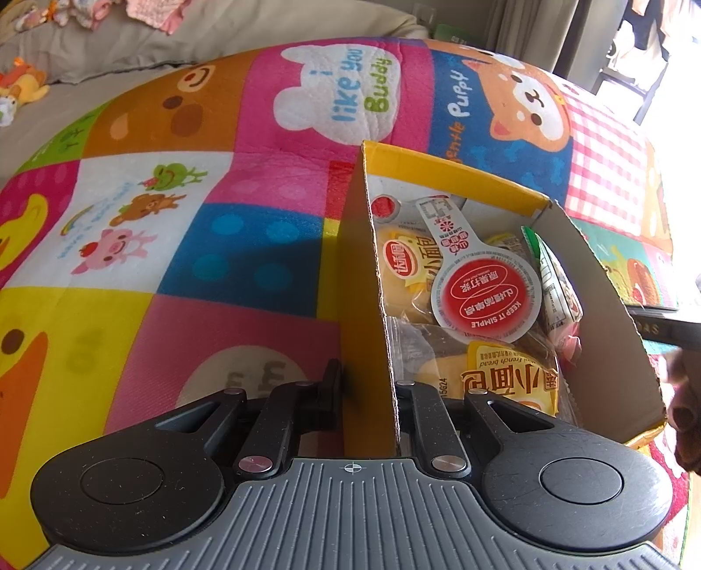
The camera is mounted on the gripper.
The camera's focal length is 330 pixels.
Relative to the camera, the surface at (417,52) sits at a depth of 30.8 cm.
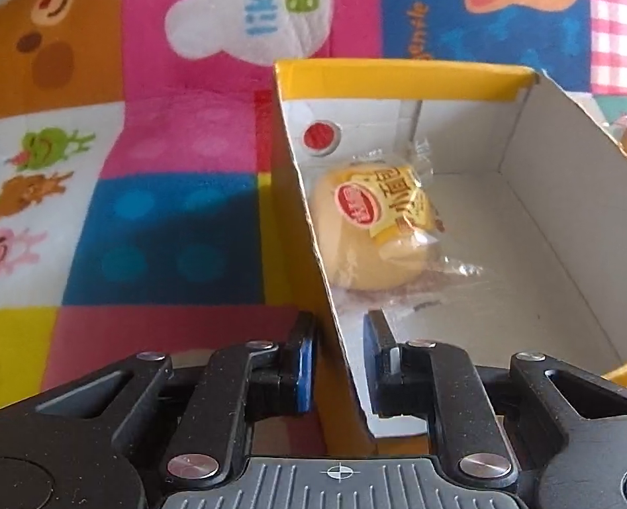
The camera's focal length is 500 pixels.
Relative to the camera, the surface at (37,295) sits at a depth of 21.9 cm.
